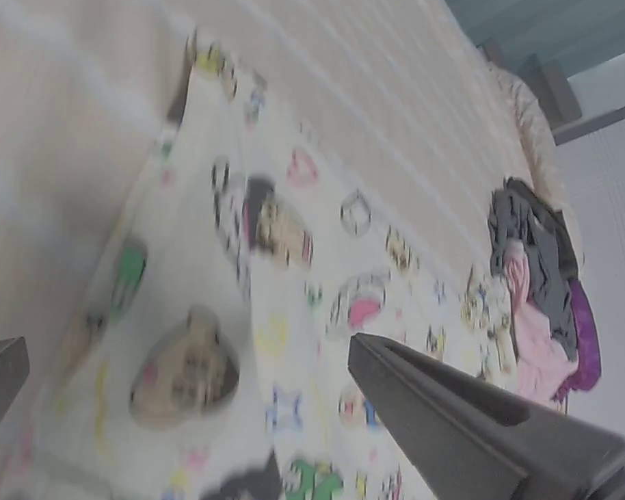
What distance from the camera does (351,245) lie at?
0.261 m

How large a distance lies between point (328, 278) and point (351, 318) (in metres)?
0.032

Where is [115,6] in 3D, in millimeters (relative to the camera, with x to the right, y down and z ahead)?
(-100, -132, 141)

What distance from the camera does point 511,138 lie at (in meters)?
0.964

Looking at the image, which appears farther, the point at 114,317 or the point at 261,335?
the point at 261,335

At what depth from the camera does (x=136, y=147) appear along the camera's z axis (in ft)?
0.479

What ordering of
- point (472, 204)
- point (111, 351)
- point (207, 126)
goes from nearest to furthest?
point (111, 351), point (207, 126), point (472, 204)

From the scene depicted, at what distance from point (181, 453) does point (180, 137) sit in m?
0.154

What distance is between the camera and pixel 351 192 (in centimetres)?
27.5

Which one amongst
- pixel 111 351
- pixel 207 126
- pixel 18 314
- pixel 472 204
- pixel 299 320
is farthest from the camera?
pixel 472 204

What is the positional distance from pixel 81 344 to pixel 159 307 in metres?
0.038

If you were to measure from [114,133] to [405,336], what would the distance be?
0.256 m

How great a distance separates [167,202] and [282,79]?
14.2cm

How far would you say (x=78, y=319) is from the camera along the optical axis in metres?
0.120

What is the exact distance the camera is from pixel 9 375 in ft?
0.226

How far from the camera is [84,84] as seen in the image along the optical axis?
127 millimetres

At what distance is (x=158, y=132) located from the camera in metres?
0.157

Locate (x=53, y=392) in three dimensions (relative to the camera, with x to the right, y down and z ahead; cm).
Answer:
(-9.2, 6.0, 10.9)

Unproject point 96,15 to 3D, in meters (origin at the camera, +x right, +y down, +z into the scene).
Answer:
(-0.106, -0.121, 0.132)

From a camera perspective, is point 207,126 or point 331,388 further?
point 331,388

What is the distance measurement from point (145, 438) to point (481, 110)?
849mm

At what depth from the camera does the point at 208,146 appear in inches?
7.07

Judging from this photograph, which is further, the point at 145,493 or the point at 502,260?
the point at 502,260
